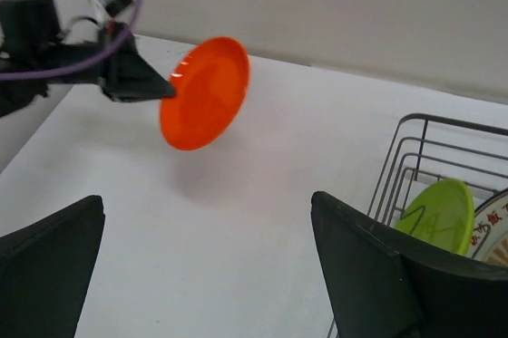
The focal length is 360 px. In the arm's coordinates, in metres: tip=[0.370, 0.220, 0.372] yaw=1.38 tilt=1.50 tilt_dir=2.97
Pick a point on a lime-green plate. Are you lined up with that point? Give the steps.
Lime-green plate: pixel (438, 217)
Spot straight below the gripper: (293, 335)
Gap right in the picture: about 0.165 m
Gap up in the picture: about 0.083 m
Picture right, in the arm's axes = (cos(yaw), sin(yaw)) = (cos(1.38), sin(1.38)) = (0.190, 0.982)
Picture up, in the arm's axes = (-sin(yaw), cos(yaw)) = (-0.982, 0.190)
Move = gap right * picture right + gap up * picture up = 0.165 * (0.190, 0.982) + 0.083 * (-0.982, 0.190) = (-0.050, 0.178) m
Goal = tip + move = (0.370, 0.220) + (-0.050, 0.178) = (0.320, 0.398) m
Distance to move = sqrt((-0.050)^2 + 0.178^2) = 0.185 m
Lined up (within 0.02 m)? 0.185 >= 0.02, so no
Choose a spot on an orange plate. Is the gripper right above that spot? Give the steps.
Orange plate: pixel (210, 79)
Spot straight below the gripper: (293, 335)
Gap right in the picture: about -0.051 m
Gap up in the picture: about 0.269 m
Picture right, in the arm's axes = (cos(yaw), sin(yaw)) = (cos(1.38), sin(1.38)) = (0.190, 0.982)
Picture up, in the arm's axes = (-sin(yaw), cos(yaw)) = (-0.982, 0.190)
Move = gap right * picture right + gap up * picture up = -0.051 * (0.190, 0.982) + 0.269 * (-0.982, 0.190) = (-0.274, 0.001) m
Goal = tip + move = (0.370, 0.220) + (-0.274, 0.001) = (0.096, 0.221) m
Distance to move = sqrt((-0.274)^2 + 0.001^2) = 0.274 m
Lined up (within 0.02 m)? 0.274 >= 0.02, so no
